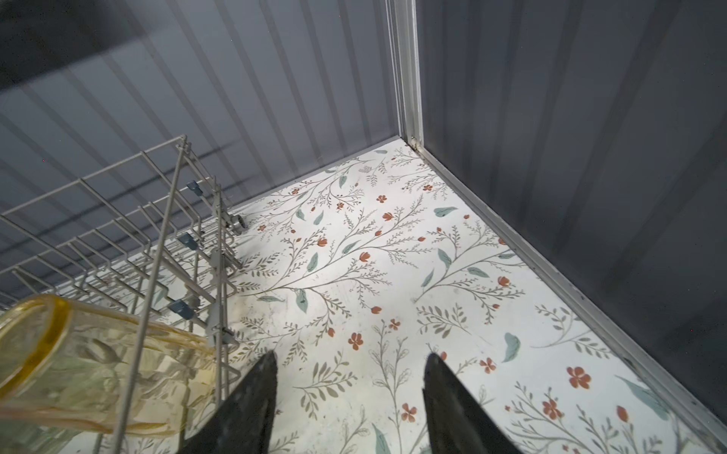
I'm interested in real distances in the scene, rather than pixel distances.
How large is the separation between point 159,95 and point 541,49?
1.630 feet

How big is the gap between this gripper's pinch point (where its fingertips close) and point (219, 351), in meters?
0.18

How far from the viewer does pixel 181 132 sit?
0.43 metres

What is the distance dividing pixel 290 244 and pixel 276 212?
0.09 meters

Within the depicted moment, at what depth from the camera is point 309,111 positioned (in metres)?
0.47

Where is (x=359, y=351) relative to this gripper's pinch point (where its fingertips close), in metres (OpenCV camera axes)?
(0.007, 0.076, 0.175)

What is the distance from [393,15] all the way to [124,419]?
531 millimetres

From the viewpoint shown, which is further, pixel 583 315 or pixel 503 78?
pixel 503 78

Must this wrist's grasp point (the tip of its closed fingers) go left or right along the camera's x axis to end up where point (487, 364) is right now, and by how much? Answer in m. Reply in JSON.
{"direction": "right", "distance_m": 0.126}

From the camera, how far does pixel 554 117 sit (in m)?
0.25

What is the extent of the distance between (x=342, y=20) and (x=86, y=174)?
0.48m

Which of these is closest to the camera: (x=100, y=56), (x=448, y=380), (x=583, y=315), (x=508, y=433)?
(x=448, y=380)

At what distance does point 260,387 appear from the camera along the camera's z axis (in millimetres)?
74

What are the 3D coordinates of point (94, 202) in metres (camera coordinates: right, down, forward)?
(-0.460, -0.033, 0.454)

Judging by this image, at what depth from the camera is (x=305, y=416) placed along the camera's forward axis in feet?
0.80

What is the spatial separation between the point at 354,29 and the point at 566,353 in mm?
483

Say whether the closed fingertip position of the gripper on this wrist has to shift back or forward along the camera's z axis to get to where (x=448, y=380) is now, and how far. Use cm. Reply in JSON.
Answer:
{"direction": "back", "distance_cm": 1.8}

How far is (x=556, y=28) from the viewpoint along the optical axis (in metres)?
0.22

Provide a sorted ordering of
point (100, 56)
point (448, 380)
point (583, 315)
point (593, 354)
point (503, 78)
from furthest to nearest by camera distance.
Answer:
point (100, 56), point (503, 78), point (583, 315), point (593, 354), point (448, 380)

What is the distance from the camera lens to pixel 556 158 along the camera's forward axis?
26.3 cm

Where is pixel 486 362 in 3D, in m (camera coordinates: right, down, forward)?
(0.126, 0.122, 0.238)

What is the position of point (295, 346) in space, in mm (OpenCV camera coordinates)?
(-64, 131, 290)

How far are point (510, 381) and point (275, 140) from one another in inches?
18.61

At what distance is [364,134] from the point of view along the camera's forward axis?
0.53 m

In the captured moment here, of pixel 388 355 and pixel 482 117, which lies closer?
pixel 388 355

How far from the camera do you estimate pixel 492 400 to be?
0.22 m

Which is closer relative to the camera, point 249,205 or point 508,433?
point 508,433
